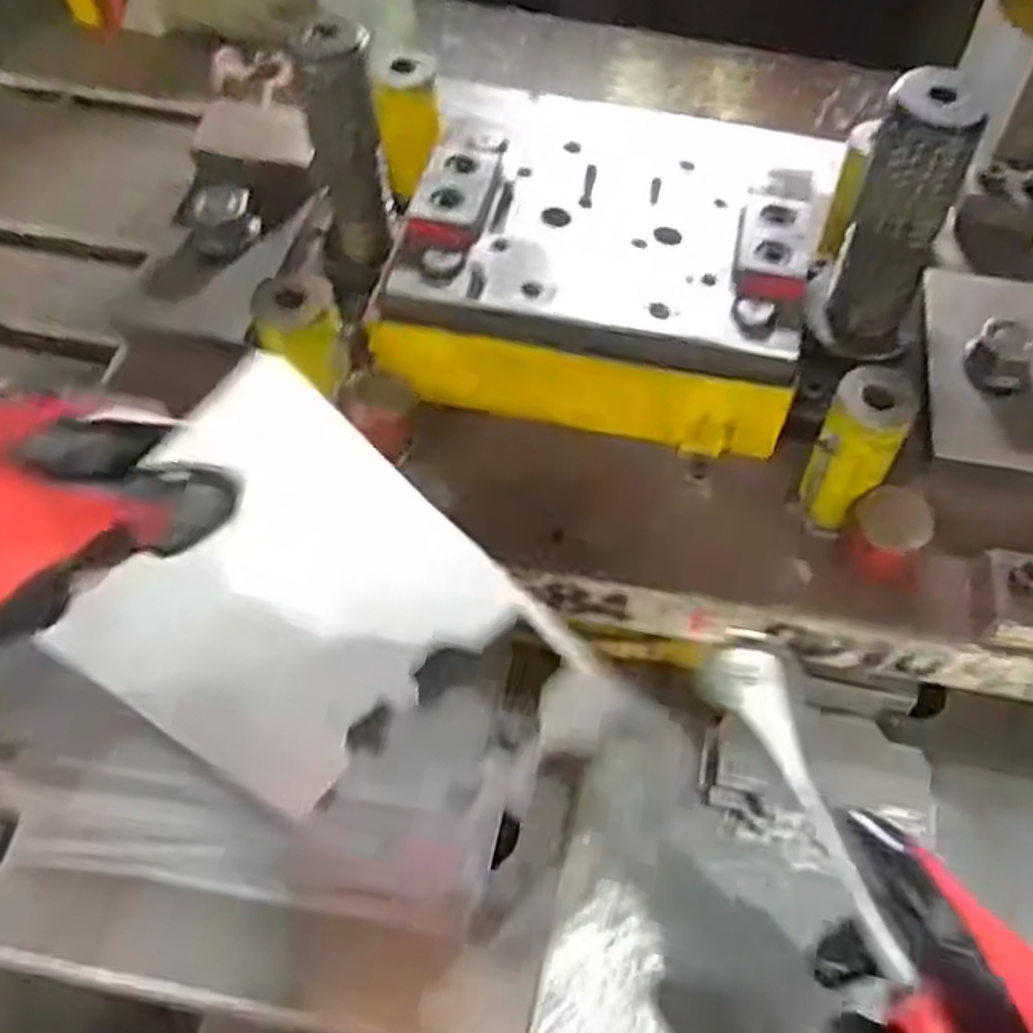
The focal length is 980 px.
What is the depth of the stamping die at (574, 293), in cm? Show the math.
Endpoints: (399, 233), (803, 311)
True size ≈ 24.2 cm
Size in pixels = √((803 - 399)² + (311 - 233)²) = 411 px
Distance from the camera = focal length × true size / size in pixels = 980 × 24.2 / 411 = 57.7 cm
